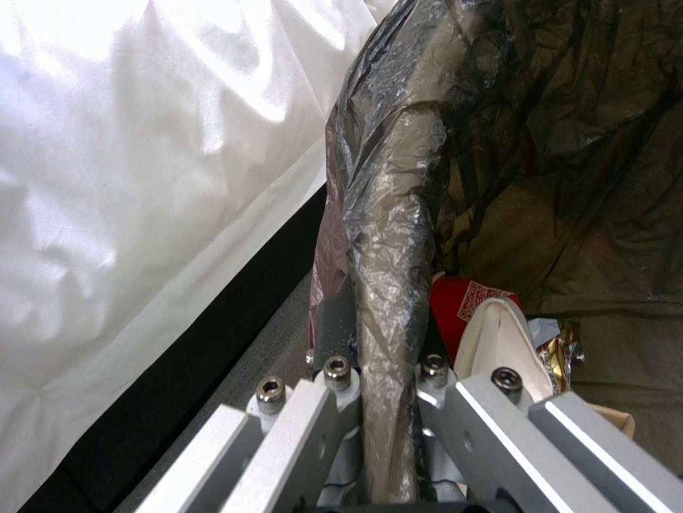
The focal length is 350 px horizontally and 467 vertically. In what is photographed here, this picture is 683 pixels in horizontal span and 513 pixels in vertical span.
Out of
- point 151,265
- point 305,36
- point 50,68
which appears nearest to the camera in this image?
point 50,68

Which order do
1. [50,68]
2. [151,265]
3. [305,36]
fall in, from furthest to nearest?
[305,36], [151,265], [50,68]

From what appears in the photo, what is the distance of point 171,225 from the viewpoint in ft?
0.900

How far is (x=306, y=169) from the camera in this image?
37.9 centimetres

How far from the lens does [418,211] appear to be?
108 mm

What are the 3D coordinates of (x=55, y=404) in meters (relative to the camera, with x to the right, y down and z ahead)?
(-0.205, 0.078, 0.248)

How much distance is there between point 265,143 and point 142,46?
11.1 centimetres

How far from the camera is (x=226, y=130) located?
29.4 cm

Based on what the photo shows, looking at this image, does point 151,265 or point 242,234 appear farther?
point 242,234

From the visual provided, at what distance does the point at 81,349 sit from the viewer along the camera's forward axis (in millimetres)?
250

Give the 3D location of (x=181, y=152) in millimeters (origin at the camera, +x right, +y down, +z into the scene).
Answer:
(-123, -62, 269)

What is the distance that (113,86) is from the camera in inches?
9.12

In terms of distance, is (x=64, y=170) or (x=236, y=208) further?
(x=236, y=208)

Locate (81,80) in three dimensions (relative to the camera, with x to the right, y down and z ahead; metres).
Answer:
(-0.165, -0.085, 0.219)

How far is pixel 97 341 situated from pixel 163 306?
0.050m

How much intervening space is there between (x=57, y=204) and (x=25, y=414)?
112 mm

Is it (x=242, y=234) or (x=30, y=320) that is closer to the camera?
(x=30, y=320)

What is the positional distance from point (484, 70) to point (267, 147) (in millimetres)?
239

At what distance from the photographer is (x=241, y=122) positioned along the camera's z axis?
0.302 metres

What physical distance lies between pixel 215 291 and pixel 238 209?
0.063 metres

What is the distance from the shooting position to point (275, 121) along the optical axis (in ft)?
1.068

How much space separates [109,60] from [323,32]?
0.653ft

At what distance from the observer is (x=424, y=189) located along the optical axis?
0.361 feet
